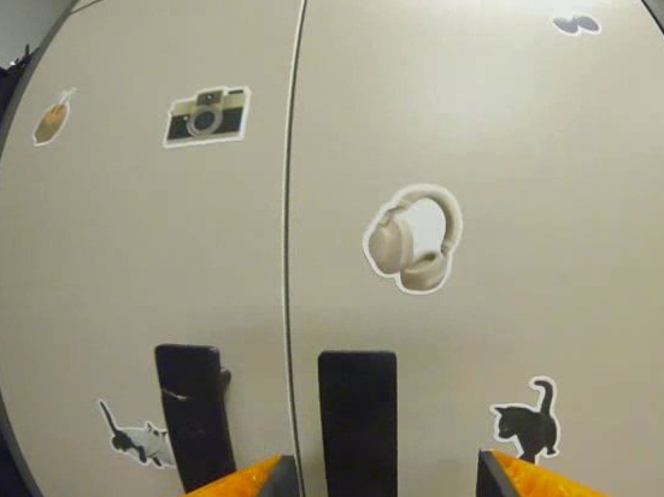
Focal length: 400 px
Looking at the spot at pixel x=309, y=149 and the spot at pixel x=110, y=67, the one further back is the spot at pixel x=110, y=67.
The spot at pixel x=427, y=365 sits 15.9 centimetres from the camera.
The range from the camera to the spot at pixel x=394, y=216 is 17.0 centimetres.
Measured from the camera, the spot at pixel x=198, y=212 is 18.5 centimetres away.
The camera is separated from the spot at pixel x=366, y=72 by 18.2 centimetres.
The spot at pixel x=195, y=183 has a depth from the camera of 18.7 centimetres.
